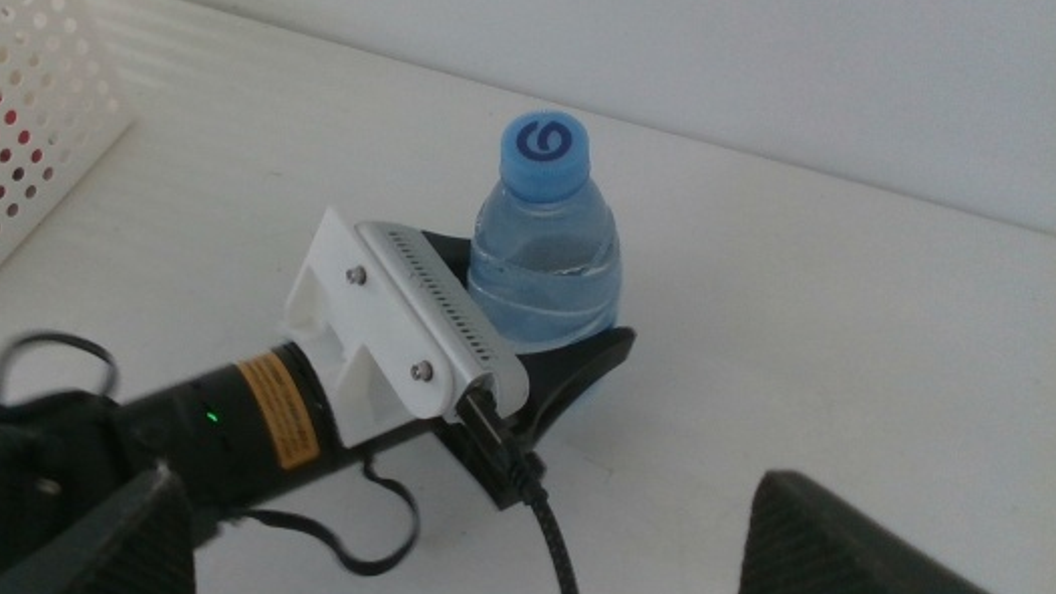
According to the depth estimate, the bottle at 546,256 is 34 cm from the camera.
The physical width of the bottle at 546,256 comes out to 6 cm.
